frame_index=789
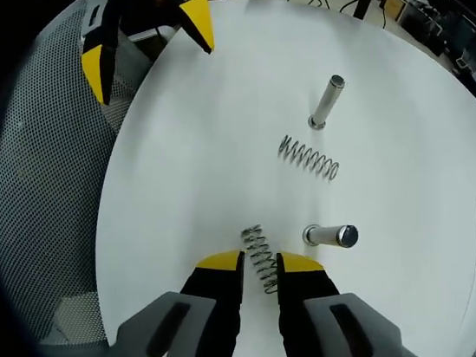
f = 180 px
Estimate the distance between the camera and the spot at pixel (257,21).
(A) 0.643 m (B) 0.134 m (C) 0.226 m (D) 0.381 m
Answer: C
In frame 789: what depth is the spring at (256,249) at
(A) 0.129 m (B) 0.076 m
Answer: A
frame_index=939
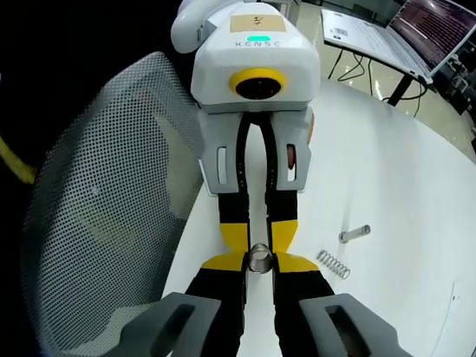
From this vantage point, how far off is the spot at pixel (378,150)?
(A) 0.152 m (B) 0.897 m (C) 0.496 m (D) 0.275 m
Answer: D
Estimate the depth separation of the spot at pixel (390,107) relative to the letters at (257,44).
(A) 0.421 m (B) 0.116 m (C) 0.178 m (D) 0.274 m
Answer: D
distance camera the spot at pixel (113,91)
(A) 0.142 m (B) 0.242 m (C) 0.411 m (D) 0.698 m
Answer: A
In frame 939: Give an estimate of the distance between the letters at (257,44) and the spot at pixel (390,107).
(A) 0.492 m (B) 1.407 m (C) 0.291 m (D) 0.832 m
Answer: A
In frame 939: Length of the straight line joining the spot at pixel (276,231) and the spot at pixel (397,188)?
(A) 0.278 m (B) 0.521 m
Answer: A
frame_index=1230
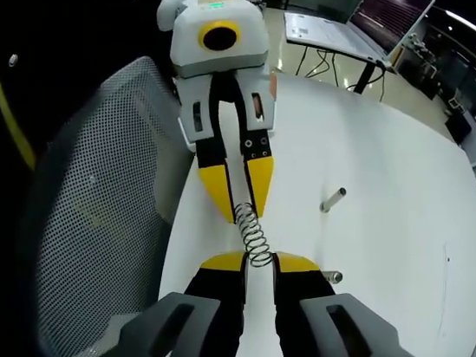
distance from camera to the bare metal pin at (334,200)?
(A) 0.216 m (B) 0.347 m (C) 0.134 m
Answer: A
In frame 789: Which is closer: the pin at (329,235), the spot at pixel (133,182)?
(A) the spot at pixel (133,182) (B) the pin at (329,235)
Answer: B
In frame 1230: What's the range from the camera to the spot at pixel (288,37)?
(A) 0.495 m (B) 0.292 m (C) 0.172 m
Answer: B
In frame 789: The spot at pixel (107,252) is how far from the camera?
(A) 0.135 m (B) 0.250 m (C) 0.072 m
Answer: A
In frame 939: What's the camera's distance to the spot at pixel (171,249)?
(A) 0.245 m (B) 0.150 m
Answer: A
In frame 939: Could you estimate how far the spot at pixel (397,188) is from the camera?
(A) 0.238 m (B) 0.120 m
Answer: A
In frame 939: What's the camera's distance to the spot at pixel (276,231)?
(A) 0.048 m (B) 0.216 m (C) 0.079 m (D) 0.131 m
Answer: D
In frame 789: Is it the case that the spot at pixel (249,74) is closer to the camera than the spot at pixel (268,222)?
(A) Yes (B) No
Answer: B
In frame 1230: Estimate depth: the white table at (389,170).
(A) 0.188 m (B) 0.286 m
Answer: B
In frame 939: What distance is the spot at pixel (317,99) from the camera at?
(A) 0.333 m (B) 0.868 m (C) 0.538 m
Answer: A
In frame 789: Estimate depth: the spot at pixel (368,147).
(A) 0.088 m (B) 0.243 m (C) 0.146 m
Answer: C
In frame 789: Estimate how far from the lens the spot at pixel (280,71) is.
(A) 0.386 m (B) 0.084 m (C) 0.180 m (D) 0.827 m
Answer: C
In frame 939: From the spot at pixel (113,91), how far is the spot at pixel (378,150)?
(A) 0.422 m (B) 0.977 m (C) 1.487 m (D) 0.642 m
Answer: A
